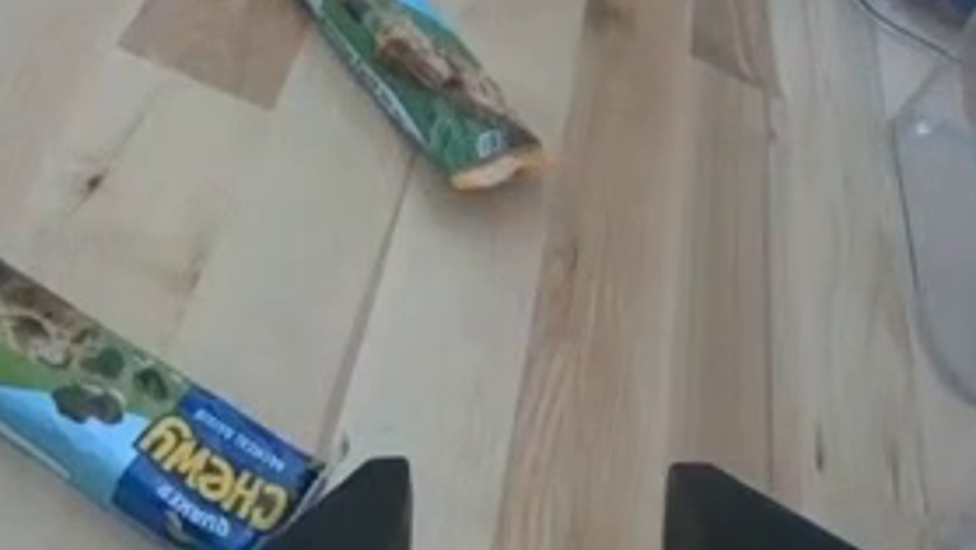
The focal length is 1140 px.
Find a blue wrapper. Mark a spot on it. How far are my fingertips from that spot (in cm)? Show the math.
Where the fingertips would meet: pixel (543, 505), depth: about 10.9 cm
Blue wrapper: pixel (145, 439), depth: about 23.8 cm
Ahead = object depth - fingertip depth = 23.8 - 10.9 = 12.9 cm
Right of the fingertips: about -7.1 cm
Down from the fingertips: about 0.8 cm
Distance = sqrt(ahead^2 + right^2 + down^2) = sqrt(12.9^2 + (-7.1)^2 + 0.8^2) = 14.7 cm
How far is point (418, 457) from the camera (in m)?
0.28
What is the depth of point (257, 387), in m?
0.27
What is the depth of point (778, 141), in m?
0.41
